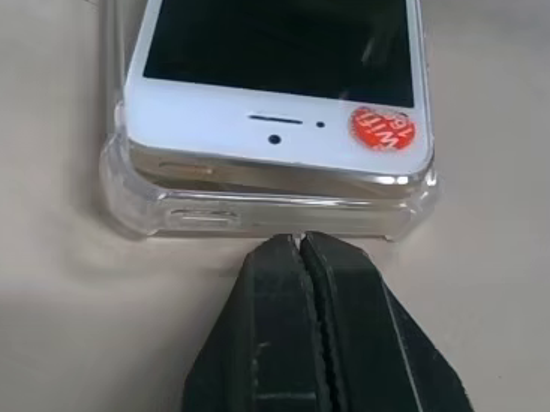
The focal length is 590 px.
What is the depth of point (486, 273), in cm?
11.0
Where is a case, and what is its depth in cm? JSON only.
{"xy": [147, 206], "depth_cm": 9.7}
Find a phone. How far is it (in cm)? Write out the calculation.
Position in the image: (277, 63)
Endpoints: (140, 32), (421, 32)
Apparent span = 421 − 140 = 281 px
Physical span ≈ 5.7 cm
Depth = focal length × physical span / apparent span = 590 × 5.7 / 281 = 12.0 cm
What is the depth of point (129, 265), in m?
0.10
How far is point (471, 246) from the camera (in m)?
0.11
